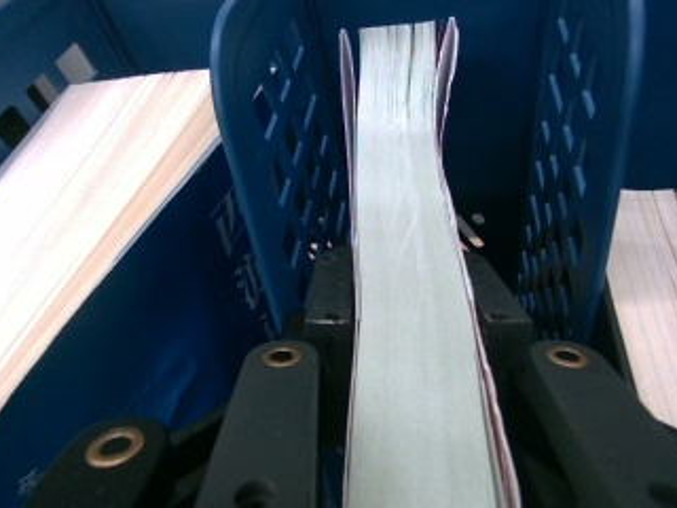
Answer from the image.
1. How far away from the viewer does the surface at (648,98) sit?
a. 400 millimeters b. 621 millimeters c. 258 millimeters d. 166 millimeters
d
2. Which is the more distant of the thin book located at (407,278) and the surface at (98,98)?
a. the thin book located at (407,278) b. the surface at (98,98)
b
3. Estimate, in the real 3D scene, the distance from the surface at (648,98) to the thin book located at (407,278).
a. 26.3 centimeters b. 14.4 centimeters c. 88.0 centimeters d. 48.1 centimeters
b
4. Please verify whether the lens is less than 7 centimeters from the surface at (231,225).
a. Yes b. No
b
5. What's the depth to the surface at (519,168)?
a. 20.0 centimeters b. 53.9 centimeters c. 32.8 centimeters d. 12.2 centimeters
a
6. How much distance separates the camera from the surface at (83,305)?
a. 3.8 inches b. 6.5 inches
a
